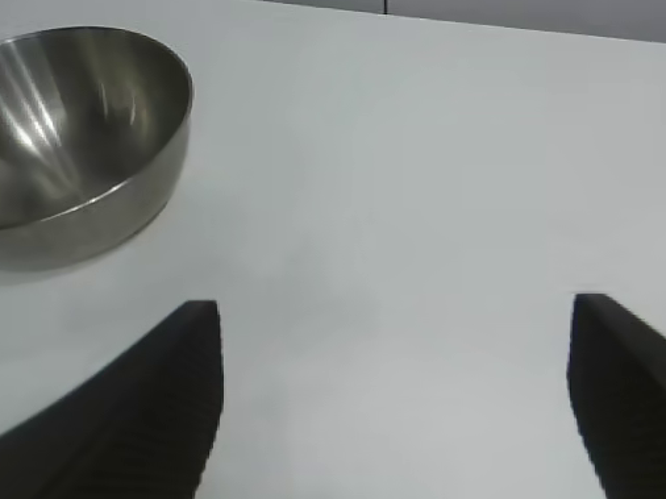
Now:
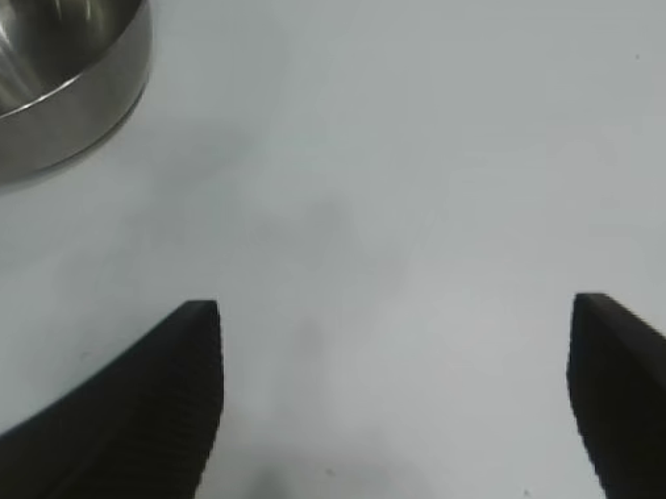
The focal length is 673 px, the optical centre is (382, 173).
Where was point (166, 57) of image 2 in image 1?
[197, 157]
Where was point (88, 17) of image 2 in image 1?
[133, 121]
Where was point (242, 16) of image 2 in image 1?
[266, 123]
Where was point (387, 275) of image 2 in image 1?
[387, 369]
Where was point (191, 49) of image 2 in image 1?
[219, 151]
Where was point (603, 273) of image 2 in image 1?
hidden
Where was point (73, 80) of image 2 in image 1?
[122, 182]
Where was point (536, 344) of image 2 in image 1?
[520, 440]
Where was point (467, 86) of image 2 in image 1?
[465, 196]
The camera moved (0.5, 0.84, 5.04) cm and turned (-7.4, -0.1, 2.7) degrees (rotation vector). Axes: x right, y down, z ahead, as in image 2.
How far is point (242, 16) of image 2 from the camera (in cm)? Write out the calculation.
Same point in image 1: (266, 123)
Lens distortion: small
With the camera's turn undone = (266, 123) rotated by (7.4, 0.1, -2.7) degrees = (261, 40)
Disparity in y = 40 - 16 = 24 px
Pixels from centre = 40 - 173 = -133 px
Depth = (focal length * move down - pixels from centre * move ahead) / disparity = (673 * 0.84 - (-133) * 5.04) / 24 = (565.32 - (-670.32)) / 24 = 1235.64 / 24 = 51.5 cm
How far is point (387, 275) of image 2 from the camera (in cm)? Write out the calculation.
Same point in image 1: (387, 369)
Lens distortion: small
With the camera's turn undone = (387, 369) rotated by (7.4, 0.1, -2.7) degrees = (395, 277)
Disparity in x = 395 - 387 = 8 px, too small to triangulate
Depth by eye: about 36.7 cm
